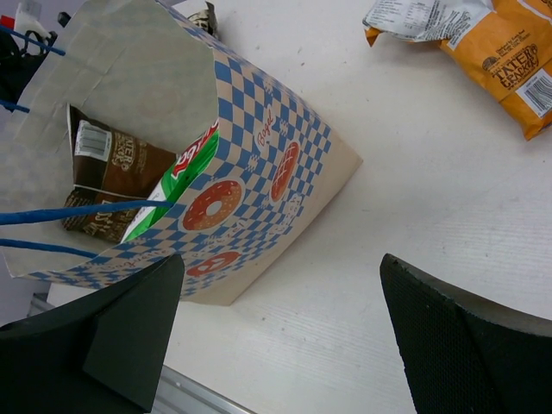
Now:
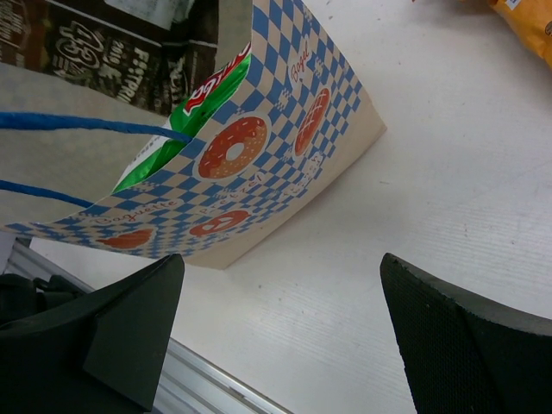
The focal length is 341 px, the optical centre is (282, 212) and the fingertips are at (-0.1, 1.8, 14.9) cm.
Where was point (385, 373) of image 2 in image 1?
[387, 390]
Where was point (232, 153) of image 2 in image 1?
[211, 209]
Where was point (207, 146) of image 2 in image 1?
[188, 207]
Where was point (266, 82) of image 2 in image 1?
[235, 154]
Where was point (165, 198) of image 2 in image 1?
[157, 248]
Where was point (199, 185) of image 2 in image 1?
[186, 236]
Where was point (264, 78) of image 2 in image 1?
[232, 151]
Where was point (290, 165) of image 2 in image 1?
[269, 210]
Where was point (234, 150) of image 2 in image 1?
[213, 207]
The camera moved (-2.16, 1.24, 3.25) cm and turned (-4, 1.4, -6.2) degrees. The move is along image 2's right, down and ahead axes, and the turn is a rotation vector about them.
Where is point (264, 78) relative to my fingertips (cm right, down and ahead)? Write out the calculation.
Same point in image 1: (232, 151)
Lens distortion: small
Without the rotation = (232, 151) rotated by (4, -1.4, 6.2) degrees = (231, 120)
Disparity in y = 120 - 78 = 42 px
Pixels from centre = 120 - 212 = -92 px
Depth = (focal length · move down - pixels from centre · move ahead) / disparity = (341 · 1.24 - (-92) · 3.25) / 42 = (422.84 - (-299)) / 42 = 721.84 / 42 = 17.2 cm
Right of the camera = (x - centre x) · depth / focal length = (264 - 282) · 17.2 / 341 = -0.9 cm
Down from the camera = (y - centre y) · depth / focal length = (78 - 212) · 17.2 / 341 = -6.8 cm
From the fingertips = (right, down, depth) - fingertips = (-0.9, -6.8, 17.2) - (-0.1, 1.8, 14.9) = (-0.8, -8.6, 2.3) cm
Would closing now pinch that exact spot? no
